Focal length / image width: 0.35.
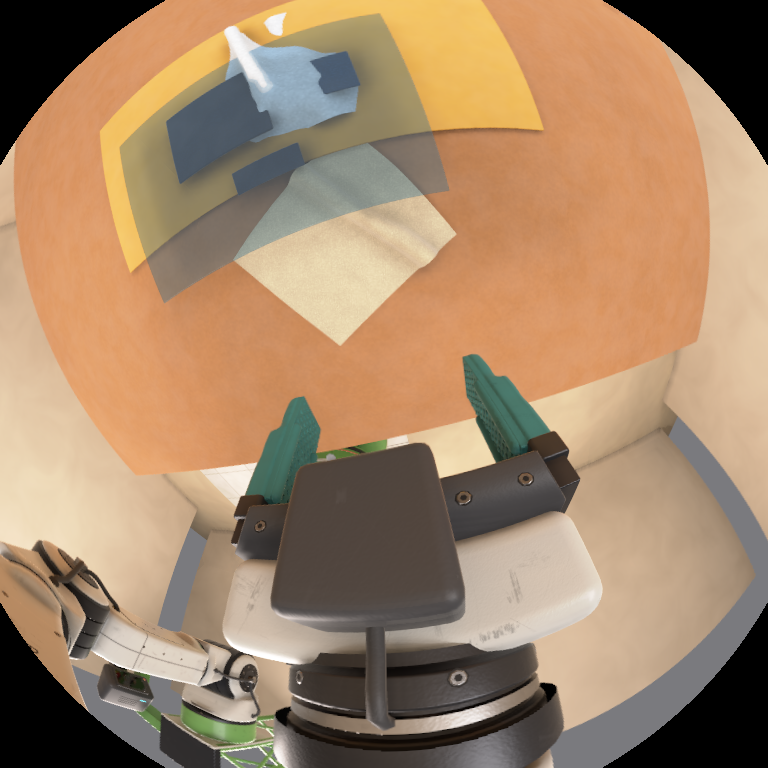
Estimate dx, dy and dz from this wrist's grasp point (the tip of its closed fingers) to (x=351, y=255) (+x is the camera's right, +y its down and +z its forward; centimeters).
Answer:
(-3.8, -15.2, 11.7)

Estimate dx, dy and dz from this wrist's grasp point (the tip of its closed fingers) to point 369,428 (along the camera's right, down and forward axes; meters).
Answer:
(-0.024, 0.063, 0.254)

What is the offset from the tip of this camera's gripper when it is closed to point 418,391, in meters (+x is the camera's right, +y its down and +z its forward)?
(0.048, 0.004, 0.219)

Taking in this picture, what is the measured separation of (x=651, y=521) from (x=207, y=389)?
2592 millimetres

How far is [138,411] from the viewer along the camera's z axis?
0.386 m

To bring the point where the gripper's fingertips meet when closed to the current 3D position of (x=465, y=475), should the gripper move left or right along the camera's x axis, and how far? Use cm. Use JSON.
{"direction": "right", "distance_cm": 2.1}

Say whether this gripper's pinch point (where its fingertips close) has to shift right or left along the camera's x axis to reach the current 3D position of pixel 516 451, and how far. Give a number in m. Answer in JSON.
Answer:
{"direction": "right", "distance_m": 0.045}

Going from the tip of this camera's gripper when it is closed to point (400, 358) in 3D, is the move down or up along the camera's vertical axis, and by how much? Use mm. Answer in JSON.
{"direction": "up", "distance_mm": 41}

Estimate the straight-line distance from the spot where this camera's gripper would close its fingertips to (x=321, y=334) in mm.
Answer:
199

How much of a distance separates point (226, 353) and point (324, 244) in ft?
0.675

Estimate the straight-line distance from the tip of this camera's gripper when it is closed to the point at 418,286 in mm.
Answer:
189

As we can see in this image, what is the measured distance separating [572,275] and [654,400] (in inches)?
91.26

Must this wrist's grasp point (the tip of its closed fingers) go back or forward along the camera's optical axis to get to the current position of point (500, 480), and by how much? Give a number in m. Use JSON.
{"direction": "back", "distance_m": 0.095}

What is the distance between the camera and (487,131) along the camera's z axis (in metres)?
0.190

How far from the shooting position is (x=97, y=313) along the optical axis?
26.8 centimetres

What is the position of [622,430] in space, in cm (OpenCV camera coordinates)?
(196.4, 38.3, 154.7)

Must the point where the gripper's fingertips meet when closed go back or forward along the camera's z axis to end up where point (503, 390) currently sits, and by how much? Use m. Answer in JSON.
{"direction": "back", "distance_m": 0.048}

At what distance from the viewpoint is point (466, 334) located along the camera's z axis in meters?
0.332

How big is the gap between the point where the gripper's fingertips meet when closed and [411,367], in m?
0.203

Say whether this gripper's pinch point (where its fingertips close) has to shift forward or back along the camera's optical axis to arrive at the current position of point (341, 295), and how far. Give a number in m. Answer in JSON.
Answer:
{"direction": "forward", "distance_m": 0.142}
